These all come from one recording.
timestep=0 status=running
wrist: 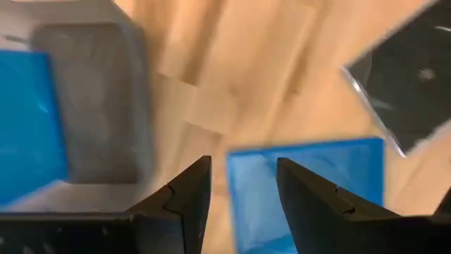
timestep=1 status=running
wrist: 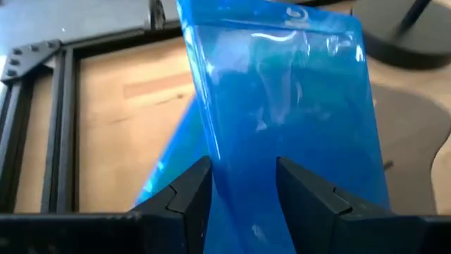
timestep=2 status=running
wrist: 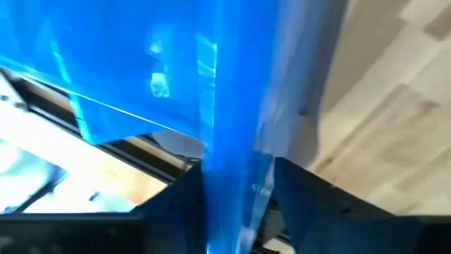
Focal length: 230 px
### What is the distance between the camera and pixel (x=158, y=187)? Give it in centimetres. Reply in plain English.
The photo places pixel (x=158, y=187) at a depth of 36.4 cm.

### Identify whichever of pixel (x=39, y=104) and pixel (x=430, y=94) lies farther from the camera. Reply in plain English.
Depth comparison of pixel (x=39, y=104) and pixel (x=430, y=94): the farther is pixel (x=39, y=104).

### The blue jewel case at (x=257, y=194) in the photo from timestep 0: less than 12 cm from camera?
Nope.

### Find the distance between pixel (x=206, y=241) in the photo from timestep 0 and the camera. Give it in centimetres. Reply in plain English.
Relative to the camera, pixel (x=206, y=241) in the photo from timestep 0 sits at a depth of 28.8 cm.

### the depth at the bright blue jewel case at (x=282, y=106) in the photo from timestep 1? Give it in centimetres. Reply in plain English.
The bright blue jewel case at (x=282, y=106) in the photo from timestep 1 lies at roughly 13.0 cm from the camera.

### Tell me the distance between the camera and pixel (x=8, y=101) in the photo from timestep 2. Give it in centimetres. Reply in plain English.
From where the picture was taken, pixel (x=8, y=101) in the photo from timestep 2 is about 32.9 cm away.

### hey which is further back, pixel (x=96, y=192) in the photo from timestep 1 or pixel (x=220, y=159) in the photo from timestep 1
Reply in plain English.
Measured from the camera, the farther of pixel (x=96, y=192) in the photo from timestep 1 and pixel (x=220, y=159) in the photo from timestep 1 is pixel (x=96, y=192) in the photo from timestep 1.

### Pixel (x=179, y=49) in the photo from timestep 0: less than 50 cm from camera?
Yep.

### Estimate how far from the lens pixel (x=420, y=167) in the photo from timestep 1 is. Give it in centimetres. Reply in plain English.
Judging by eye, pixel (x=420, y=167) in the photo from timestep 1 is 23.2 cm from the camera.

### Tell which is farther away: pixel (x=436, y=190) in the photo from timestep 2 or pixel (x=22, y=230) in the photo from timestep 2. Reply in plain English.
Out of pixel (x=436, y=190) in the photo from timestep 2 and pixel (x=22, y=230) in the photo from timestep 2, the one further from the camera is pixel (x=436, y=190) in the photo from timestep 2.

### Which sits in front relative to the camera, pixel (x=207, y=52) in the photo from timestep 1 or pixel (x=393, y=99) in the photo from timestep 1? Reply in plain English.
Between pixel (x=207, y=52) in the photo from timestep 1 and pixel (x=393, y=99) in the photo from timestep 1, the one more in the foreground is pixel (x=207, y=52) in the photo from timestep 1.

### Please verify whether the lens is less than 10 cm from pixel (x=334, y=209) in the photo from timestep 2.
Yep.

